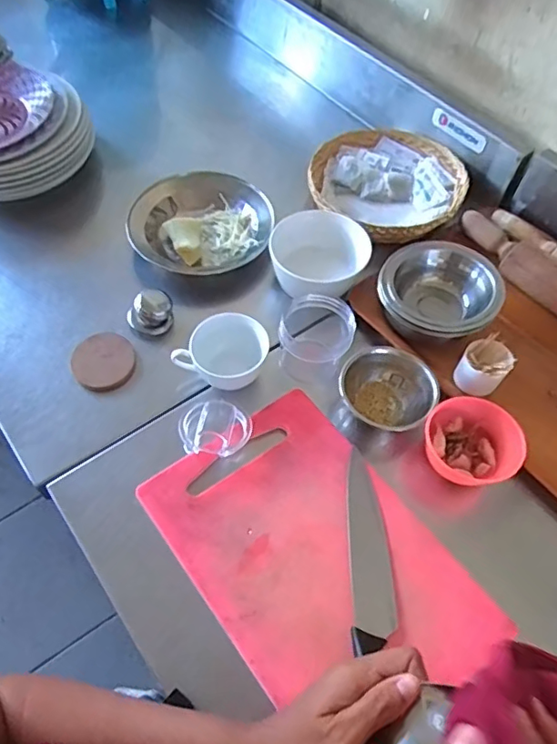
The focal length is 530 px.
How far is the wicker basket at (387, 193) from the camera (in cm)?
84.1
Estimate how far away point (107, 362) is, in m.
0.70
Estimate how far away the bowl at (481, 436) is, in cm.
60.8
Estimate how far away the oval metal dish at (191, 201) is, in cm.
81.9
